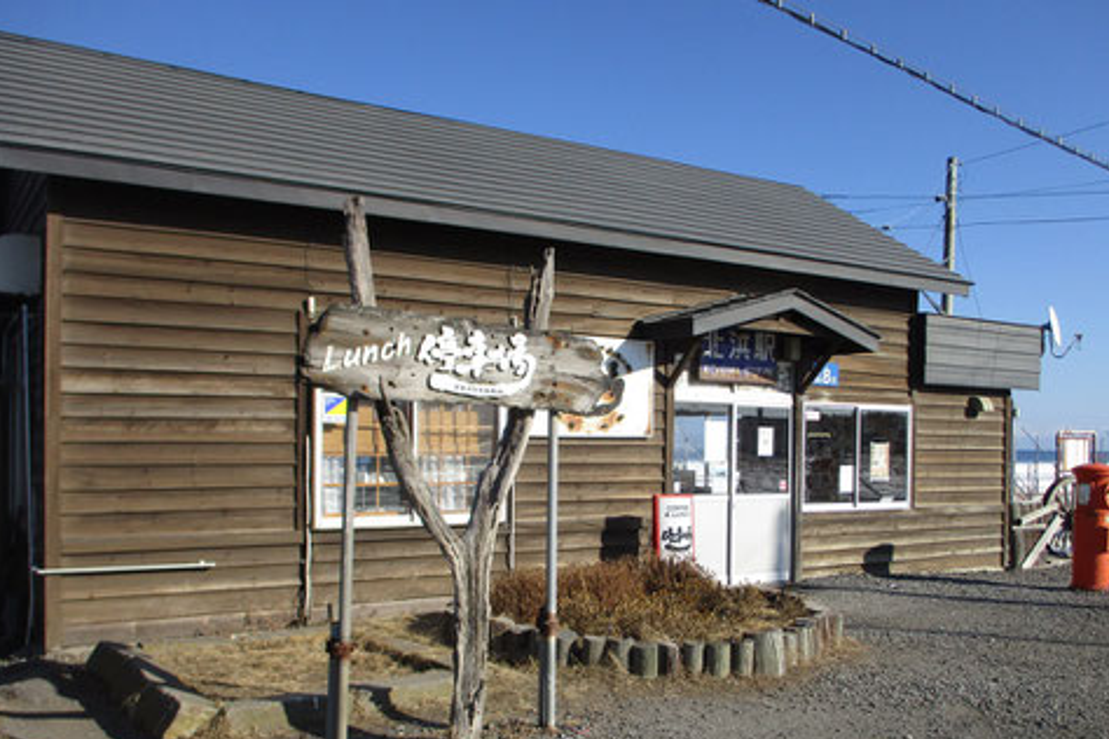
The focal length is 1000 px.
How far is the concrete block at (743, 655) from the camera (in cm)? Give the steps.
Endpoints: (743, 638), (743, 677)
Actual size ≈ 29.8 cm
Size in pixels = 677 - 638 = 39 px
Depth = focal length × actual size / size in pixels = 1000 × 29.8 / 39 = 764.1 cm
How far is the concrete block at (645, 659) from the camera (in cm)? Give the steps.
Endpoints: (643, 641), (643, 678)
Actual size ≈ 27.5 cm
Size in pixels = 678 - 641 = 37 px
Depth = focal length × actual size / size in pixels = 1000 × 27.5 / 37 = 743.2 cm
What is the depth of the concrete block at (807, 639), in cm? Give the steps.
Endpoints: (804, 618), (806, 664)
Actual size ≈ 37.4 cm
Size in pixels = √((806 - 804)² + (664 - 618)²) = 46 px
Depth = focal length × actual size / size in pixels = 1000 × 37.4 / 46 = 813.0 cm
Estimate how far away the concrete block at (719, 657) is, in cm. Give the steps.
Endpoints: (718, 641), (718, 677)
Actual size ≈ 27.7 cm
Size in pixels = 677 - 641 = 36 px
Depth = focal length × actual size / size in pixels = 1000 × 27.7 / 36 = 769.4 cm
